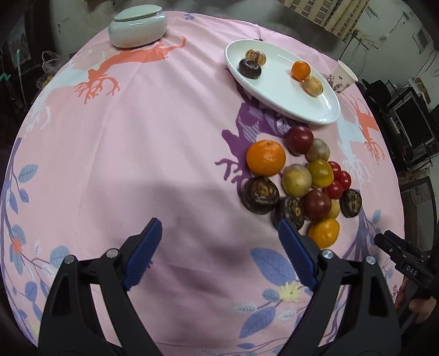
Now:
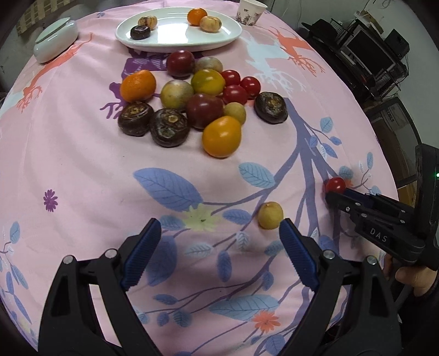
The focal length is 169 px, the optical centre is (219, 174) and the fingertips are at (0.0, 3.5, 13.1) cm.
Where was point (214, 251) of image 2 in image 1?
[296, 315]
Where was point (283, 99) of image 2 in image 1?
[361, 199]
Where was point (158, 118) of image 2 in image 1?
[285, 207]
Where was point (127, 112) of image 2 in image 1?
[258, 190]
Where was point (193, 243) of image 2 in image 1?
[286, 311]
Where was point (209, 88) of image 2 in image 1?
[324, 184]
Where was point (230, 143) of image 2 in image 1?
[330, 242]
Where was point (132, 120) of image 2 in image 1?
[264, 202]
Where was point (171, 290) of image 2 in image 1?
[254, 340]
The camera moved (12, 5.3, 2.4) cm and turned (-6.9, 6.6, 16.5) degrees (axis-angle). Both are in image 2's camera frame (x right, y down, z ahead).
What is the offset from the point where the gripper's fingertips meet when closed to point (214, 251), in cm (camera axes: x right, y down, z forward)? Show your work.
Same point in image 1: (296, 315)
Lens distortion: too large to triangulate
Depth ≈ 13.7 cm
Right of the camera ≈ -0.4 cm
Down from the camera ≈ 6.8 cm
Offset = (right, down, depth) − fingertips = (-0.4, 6.8, 13.7) − (0.0, 3.5, 13.1) = (-0.4, 3.3, 0.6) cm
Would closing now pinch that exact spot? no
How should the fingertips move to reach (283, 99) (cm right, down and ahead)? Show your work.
Same point in image 1: (361, 199)
Lens distortion: too large to triangulate
Depth ≈ 20.1 cm
Right of the camera ≈ 8.6 cm
Down from the camera ≈ -10.1 cm
Offset = (right, down, depth) − fingertips = (8.6, -10.1, 20.1) − (0.0, 3.5, 13.1) = (8.6, -13.6, 7.0) cm
Would closing now pinch that exact spot? no
